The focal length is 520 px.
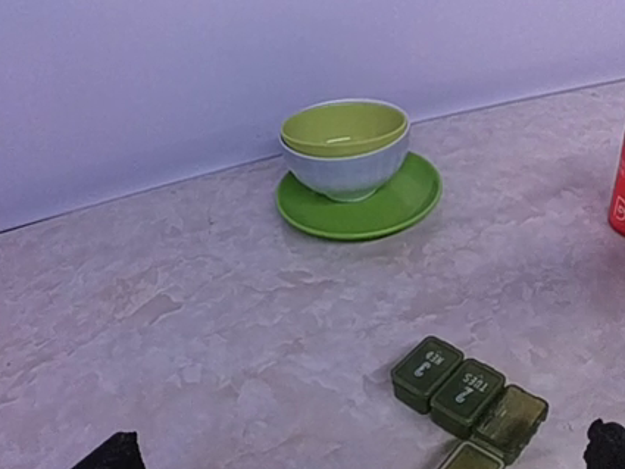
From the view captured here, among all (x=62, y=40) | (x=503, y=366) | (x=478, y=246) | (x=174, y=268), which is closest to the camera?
(x=503, y=366)

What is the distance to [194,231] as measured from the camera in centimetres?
47.8

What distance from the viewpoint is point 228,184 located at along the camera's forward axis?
0.540 m

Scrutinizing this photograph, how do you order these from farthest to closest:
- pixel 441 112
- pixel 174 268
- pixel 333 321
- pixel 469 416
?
pixel 441 112
pixel 174 268
pixel 333 321
pixel 469 416

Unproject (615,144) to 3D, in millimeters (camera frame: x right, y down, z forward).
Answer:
(336, -98, 504)

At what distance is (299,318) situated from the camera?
371 millimetres

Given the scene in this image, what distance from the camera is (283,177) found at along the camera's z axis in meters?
0.495

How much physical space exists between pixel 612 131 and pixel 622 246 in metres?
0.224

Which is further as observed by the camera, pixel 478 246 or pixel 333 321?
pixel 478 246

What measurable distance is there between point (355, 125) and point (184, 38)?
0.201m

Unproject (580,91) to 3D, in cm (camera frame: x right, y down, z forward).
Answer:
(36.5, -19.4, 62.8)

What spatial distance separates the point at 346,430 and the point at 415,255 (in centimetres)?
16.5

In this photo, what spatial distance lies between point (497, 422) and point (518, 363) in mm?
63

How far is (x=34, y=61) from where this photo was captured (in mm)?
469

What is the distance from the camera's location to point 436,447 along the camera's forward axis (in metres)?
0.272

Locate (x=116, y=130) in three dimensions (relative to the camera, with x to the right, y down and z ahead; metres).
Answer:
(-0.216, -0.112, 0.537)

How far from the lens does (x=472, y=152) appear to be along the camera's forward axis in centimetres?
52.9

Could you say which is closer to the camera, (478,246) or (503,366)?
(503,366)

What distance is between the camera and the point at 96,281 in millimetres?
436

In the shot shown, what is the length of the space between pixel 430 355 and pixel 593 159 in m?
0.329

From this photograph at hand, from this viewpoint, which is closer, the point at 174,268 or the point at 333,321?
the point at 333,321

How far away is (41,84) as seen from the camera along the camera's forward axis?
485mm

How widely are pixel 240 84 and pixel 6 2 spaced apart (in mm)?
272
